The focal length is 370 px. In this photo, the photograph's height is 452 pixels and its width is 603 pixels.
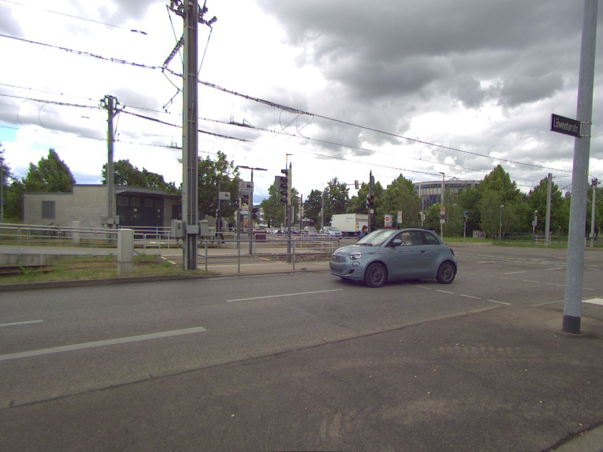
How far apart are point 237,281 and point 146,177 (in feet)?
178

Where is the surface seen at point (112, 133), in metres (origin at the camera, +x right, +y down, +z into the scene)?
(-11.27, -5.30, 22.35)

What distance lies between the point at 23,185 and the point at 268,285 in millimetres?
35918

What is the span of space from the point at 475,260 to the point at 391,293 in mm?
10945

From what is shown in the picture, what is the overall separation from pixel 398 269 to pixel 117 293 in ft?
22.0

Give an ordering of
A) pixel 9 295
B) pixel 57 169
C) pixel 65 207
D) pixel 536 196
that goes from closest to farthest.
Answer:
pixel 9 295, pixel 65 207, pixel 57 169, pixel 536 196

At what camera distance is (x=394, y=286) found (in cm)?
903

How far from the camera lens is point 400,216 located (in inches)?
2091

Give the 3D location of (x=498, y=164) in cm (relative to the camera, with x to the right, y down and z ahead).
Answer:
(3566, -1063, 6658)

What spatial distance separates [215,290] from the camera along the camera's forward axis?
8.22 meters

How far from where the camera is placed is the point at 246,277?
999cm

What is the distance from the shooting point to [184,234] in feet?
36.6

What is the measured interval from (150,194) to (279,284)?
25.0 m

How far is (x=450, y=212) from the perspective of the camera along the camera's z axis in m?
54.9

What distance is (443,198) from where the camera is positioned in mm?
55649

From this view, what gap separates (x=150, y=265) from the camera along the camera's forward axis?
1217cm

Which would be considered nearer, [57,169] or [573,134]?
[573,134]

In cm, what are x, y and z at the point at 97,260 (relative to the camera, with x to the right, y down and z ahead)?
(-727, 119, 1338)

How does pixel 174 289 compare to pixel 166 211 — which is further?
pixel 166 211

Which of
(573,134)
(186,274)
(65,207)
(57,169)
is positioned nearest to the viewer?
(573,134)

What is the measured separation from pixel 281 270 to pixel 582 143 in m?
8.46

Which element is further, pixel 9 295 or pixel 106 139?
pixel 106 139

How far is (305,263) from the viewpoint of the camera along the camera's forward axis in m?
13.4
